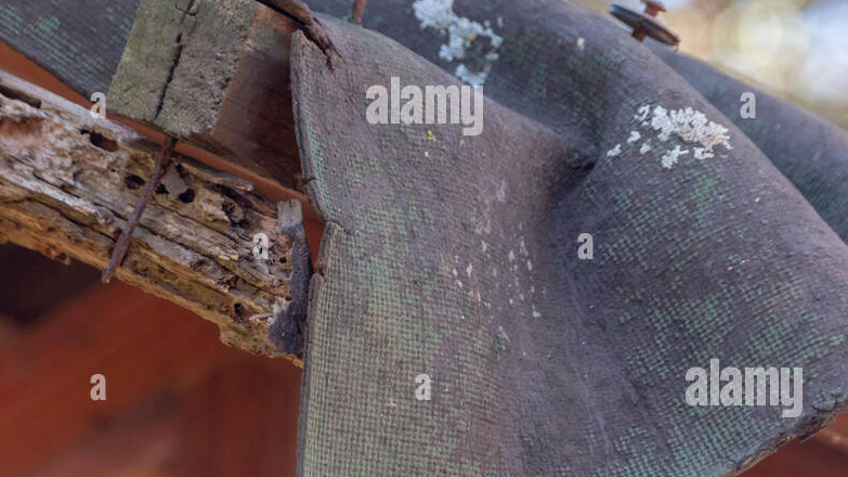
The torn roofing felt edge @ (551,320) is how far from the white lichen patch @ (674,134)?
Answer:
Straight-line distance, the white lichen patch @ (674,134) to the torn roofing felt edge @ (551,320): 7.4 cm.
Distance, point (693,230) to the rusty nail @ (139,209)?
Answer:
The vector from point (693,230) to the rusty nail @ (139,209) has a length of 16.1 cm.
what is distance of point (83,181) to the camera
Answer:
Point (83,181) lies at roughly 54.4 cm from the camera.
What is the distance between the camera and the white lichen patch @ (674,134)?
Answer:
Measured from the camera, the white lichen patch @ (674,134) is 58.3 cm away.
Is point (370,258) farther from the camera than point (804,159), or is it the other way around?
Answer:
From the camera's viewpoint, the farther of point (370,258) and point (804,159) is point (804,159).
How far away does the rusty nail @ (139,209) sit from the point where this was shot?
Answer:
Measured from the camera, the rusty nail @ (139,209) is 52.9 cm away.
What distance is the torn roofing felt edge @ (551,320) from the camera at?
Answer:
The torn roofing felt edge @ (551,320) has a depth from the camera of 55.1 cm.
